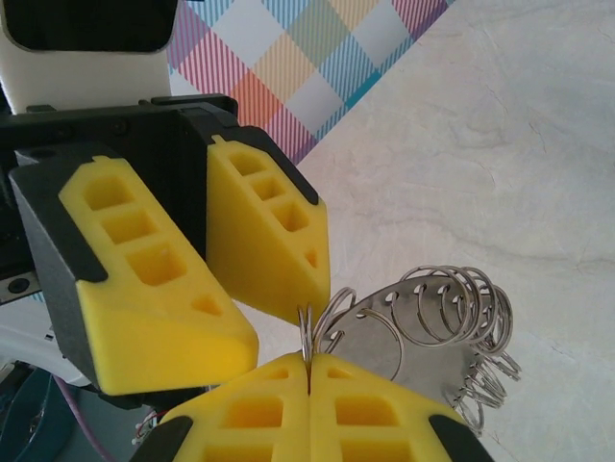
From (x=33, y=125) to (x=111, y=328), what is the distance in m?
0.064

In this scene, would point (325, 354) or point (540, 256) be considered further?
point (540, 256)

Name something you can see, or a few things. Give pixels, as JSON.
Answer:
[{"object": "thin metal plate", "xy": [439, 329]}]

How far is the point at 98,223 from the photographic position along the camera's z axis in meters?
0.084

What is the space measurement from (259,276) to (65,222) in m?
0.056

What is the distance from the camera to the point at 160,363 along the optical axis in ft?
0.269

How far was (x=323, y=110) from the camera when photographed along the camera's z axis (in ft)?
2.400

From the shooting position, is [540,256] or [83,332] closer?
[83,332]

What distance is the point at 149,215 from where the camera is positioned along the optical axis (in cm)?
9.1

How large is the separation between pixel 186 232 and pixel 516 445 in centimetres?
27.3

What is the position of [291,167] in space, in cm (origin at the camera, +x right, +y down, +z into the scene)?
(-0.4, -2.2, 12.9)

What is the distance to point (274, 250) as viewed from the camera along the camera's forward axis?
11.0 centimetres

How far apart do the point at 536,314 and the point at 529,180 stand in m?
0.139

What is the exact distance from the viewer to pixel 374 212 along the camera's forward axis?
49.1 centimetres

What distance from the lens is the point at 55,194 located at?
0.085 m

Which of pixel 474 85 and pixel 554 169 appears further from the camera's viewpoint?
pixel 474 85

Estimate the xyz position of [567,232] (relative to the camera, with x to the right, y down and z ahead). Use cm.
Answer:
(22.5, 0.0, 31.8)

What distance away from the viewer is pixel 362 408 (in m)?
0.071
